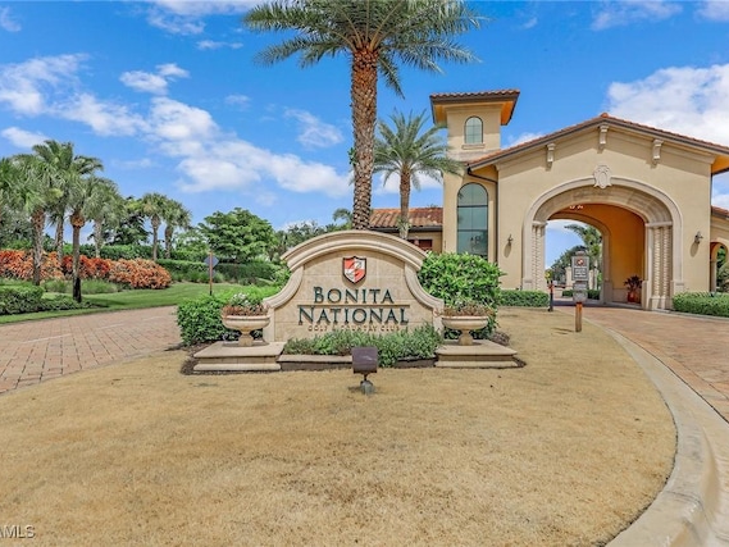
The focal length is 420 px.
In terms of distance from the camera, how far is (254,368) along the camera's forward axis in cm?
797

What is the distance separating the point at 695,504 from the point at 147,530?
4090 millimetres

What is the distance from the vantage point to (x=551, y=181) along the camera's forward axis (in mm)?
22900

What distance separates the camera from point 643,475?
3.75 meters

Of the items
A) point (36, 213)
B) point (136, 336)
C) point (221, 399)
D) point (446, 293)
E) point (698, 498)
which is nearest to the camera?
point (698, 498)

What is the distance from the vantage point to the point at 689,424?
5.15 meters

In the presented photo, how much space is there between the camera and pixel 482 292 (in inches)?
414

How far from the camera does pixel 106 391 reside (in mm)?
6547

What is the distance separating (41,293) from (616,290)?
33.0 meters

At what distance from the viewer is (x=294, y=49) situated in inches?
549

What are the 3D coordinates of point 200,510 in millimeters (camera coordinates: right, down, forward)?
(-1244, 1796, 3149)

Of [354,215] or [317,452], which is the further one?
[354,215]

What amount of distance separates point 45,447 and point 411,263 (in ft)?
23.3

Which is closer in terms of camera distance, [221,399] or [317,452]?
[317,452]

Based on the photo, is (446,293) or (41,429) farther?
(446,293)

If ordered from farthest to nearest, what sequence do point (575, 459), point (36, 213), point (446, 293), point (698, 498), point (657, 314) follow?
1. point (36, 213)
2. point (657, 314)
3. point (446, 293)
4. point (575, 459)
5. point (698, 498)

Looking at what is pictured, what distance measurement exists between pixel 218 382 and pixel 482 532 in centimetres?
539

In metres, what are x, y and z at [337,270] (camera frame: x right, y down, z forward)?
(-0.61, -0.06, 9.41)

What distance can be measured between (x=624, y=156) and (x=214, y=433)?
24.3 meters

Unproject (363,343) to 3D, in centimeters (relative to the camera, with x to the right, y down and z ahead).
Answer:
(-3, 148, 878)

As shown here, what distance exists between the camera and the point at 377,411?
5.43 m

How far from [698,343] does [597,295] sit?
20.8m

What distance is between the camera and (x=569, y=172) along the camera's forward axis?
2267cm
